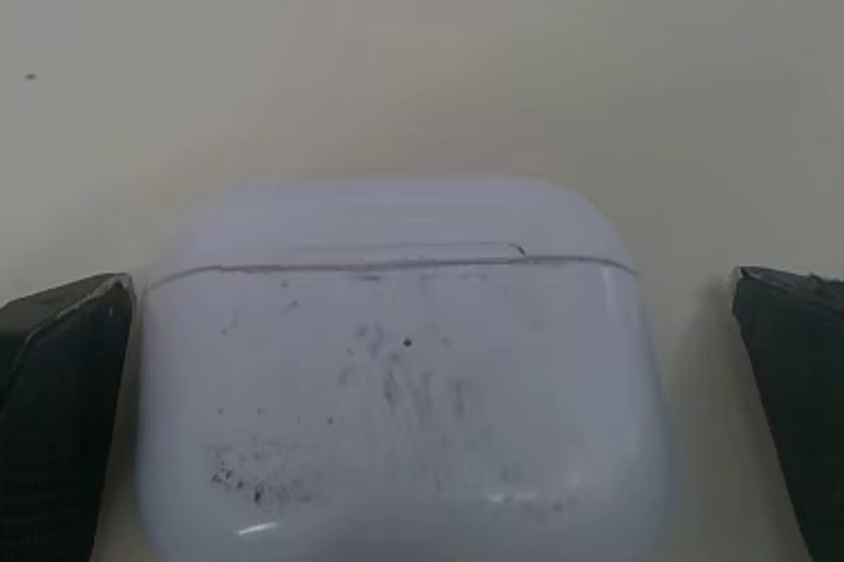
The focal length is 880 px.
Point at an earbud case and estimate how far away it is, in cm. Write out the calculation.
Pixel: (401, 404)
Edges: (140, 410), (656, 386)
Span in pixels = √((656 - 140)² + (410 - 386)²) = 517 px
Actual span ≈ 4.9 cm
Distance = focal length × actual span / span in pixels = 880 × 4.9 / 517 = 8.3 cm
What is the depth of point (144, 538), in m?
0.08
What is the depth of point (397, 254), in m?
0.09
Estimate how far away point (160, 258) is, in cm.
9.5
